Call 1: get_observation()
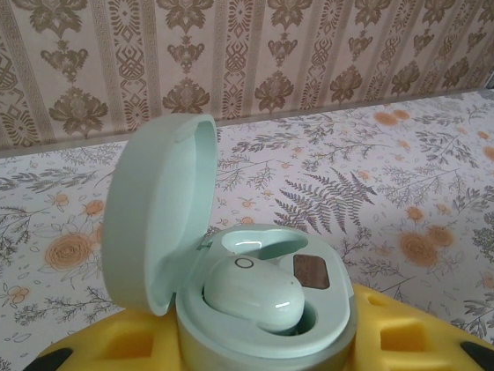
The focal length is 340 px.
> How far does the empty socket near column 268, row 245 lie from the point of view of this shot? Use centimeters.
The range from the camera to the empty socket near column 268, row 245 is 10.4 cm.
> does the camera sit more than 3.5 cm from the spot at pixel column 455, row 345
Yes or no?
Yes
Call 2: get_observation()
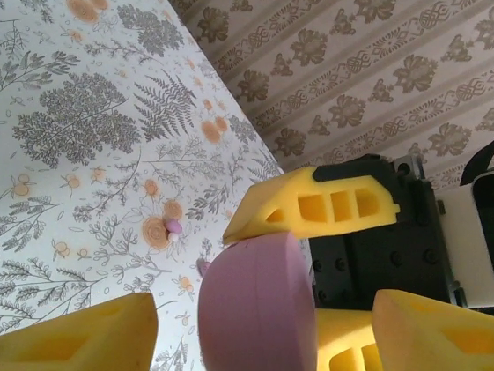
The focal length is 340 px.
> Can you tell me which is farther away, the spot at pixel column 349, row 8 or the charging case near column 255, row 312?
Measured from the camera, the farther of the spot at pixel column 349, row 8 and the charging case near column 255, row 312 is the spot at pixel column 349, row 8.
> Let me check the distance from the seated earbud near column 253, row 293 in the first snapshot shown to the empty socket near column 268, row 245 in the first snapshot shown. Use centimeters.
The vector from the seated earbud near column 253, row 293 in the first snapshot shown to the empty socket near column 268, row 245 in the first snapshot shown has a length of 3.8 cm.
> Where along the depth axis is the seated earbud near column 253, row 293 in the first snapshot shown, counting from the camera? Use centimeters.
The distance between the lens and the seated earbud near column 253, row 293 in the first snapshot shown is 6.6 cm.
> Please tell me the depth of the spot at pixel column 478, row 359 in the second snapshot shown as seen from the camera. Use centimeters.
The spot at pixel column 478, row 359 in the second snapshot shown sits 5.7 cm from the camera.
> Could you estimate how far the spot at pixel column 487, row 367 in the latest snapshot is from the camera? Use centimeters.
The camera is separated from the spot at pixel column 487, row 367 in the latest snapshot by 5.4 cm.
